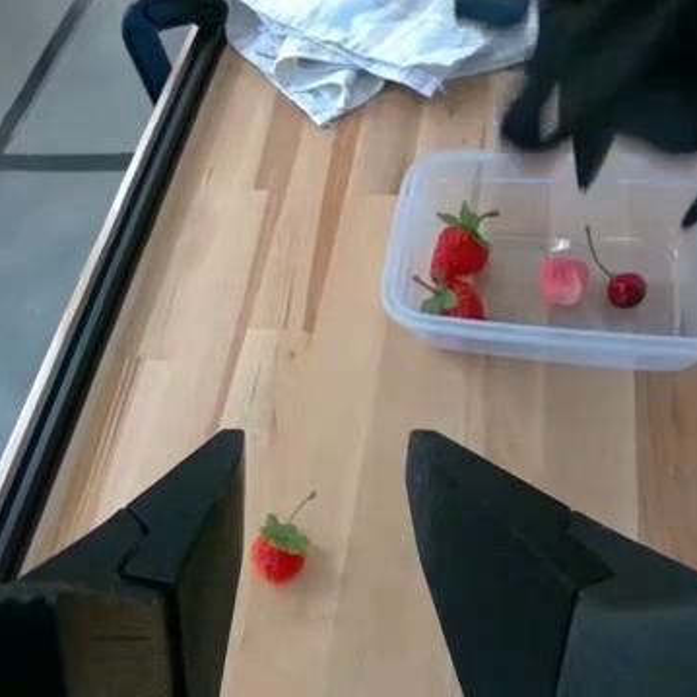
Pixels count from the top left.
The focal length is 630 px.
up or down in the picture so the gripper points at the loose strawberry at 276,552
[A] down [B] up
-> [A]
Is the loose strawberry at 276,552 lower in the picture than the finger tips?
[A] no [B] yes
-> [B]
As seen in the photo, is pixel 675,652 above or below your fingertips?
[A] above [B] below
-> [B]
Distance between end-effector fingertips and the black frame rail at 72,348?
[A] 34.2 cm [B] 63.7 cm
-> [A]
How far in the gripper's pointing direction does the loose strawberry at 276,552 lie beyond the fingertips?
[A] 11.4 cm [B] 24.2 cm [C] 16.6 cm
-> [C]
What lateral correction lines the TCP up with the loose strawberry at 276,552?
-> Left: 1.3 cm.
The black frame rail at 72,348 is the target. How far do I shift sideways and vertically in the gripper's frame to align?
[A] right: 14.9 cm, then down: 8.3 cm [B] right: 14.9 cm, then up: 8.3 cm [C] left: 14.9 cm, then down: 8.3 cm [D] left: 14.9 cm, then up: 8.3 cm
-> [C]
